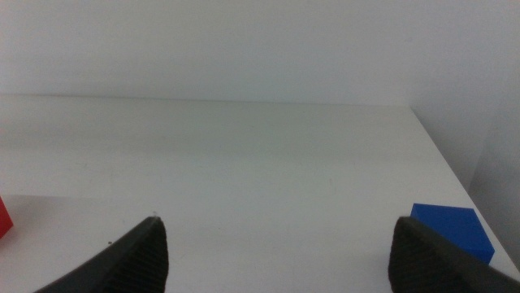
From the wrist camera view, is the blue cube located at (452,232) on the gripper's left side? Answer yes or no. No
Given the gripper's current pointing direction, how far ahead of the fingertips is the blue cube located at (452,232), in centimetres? Approximately 14.0 centimetres
